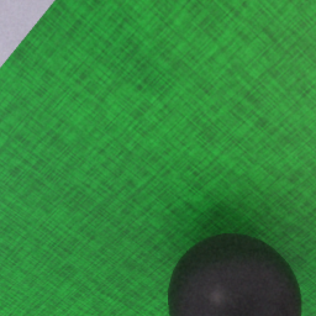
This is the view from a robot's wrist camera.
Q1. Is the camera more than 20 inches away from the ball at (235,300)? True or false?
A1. false

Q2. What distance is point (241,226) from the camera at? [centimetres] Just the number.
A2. 28.9

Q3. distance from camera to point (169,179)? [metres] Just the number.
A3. 0.274

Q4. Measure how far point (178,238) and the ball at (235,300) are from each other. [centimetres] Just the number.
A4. 6.3

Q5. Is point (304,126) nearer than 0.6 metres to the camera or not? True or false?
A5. true

